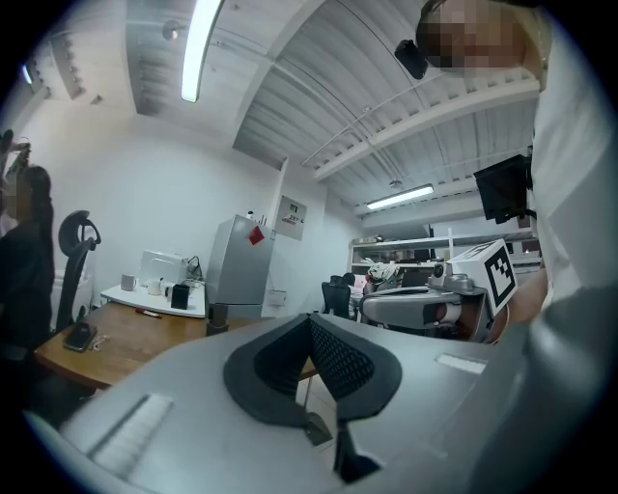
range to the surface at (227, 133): 174.0 centimetres
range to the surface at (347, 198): 332.7 centimetres
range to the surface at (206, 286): 143.7 centimetres
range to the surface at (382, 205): 244.3 centimetres
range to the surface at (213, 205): 169.4 centimetres
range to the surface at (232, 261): 125.1 centimetres
